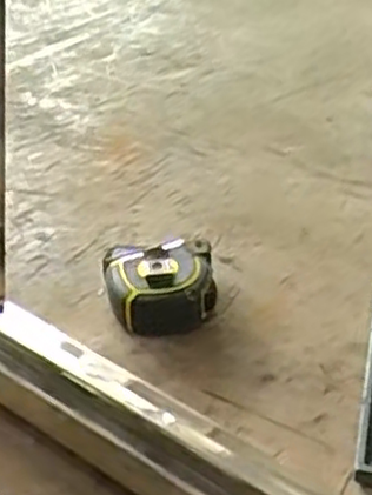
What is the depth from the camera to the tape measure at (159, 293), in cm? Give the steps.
Edges: (105, 287), (217, 287)
Physical size parallel to the image plane ≈ 7.6 cm
Apparent size = 217 - 105 = 112 px
Focal length ≈ 850 px
Distance from the camera = focal length × physical size / apparent size = 850 × 7.6 / 112 = 57.7 cm
